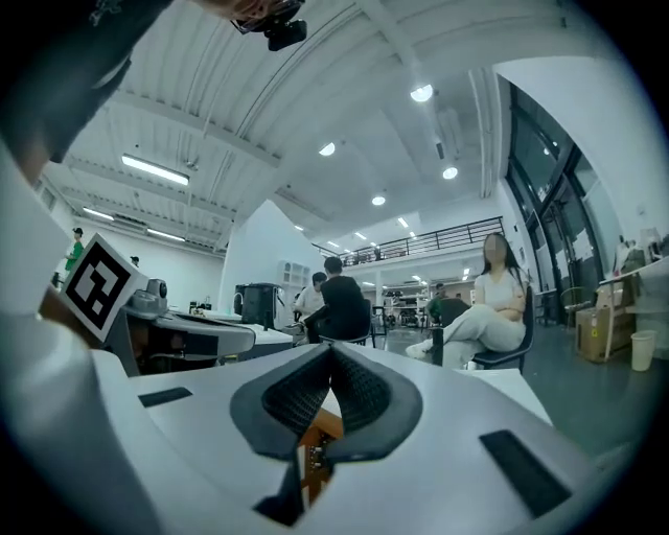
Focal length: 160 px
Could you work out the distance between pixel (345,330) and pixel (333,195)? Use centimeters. 641.1 centimeters
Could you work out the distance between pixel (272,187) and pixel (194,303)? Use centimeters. 284.5 centimeters
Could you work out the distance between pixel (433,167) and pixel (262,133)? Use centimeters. 560.4 centimeters
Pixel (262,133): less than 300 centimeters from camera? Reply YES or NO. YES
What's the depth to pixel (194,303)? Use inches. 105.6 inches
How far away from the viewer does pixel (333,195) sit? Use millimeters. 6604 millimeters
